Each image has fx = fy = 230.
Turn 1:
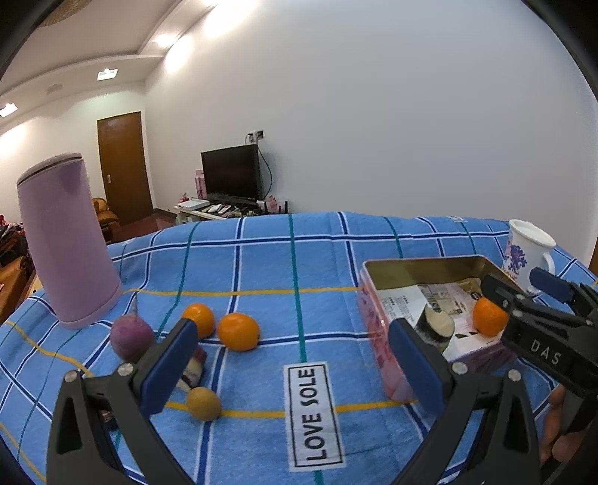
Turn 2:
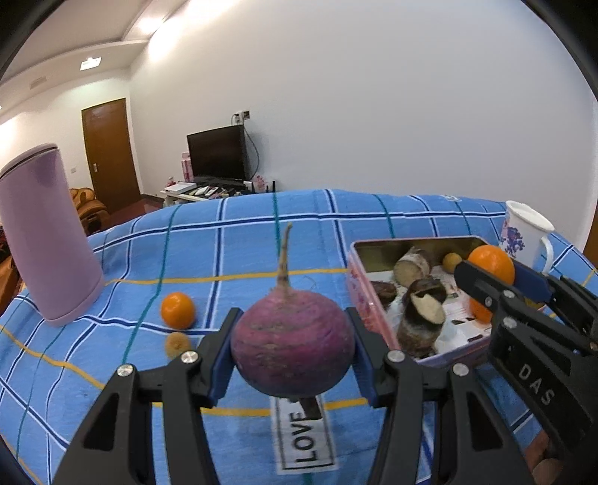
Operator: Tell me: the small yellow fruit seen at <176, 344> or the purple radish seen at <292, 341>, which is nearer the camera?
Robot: purple radish
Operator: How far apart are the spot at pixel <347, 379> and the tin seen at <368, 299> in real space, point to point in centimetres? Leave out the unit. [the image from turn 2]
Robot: 6.6
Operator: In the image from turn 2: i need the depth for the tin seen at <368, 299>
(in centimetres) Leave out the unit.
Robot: 17.5
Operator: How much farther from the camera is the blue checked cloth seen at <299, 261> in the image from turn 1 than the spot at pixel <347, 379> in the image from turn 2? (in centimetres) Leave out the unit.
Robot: 15.8
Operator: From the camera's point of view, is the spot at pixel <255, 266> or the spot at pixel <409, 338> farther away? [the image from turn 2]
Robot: spot at pixel <255, 266>
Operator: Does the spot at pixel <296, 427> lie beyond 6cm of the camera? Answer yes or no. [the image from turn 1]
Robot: yes
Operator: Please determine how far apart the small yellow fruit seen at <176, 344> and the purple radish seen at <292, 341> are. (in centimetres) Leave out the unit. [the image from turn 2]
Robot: 13.9
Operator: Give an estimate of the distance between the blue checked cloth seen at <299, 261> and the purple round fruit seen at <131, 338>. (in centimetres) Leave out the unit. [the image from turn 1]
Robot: 22.5
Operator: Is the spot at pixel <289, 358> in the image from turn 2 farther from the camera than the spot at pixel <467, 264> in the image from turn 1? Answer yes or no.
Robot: no
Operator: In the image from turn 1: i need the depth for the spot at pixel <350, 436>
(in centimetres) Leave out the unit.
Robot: 11.9
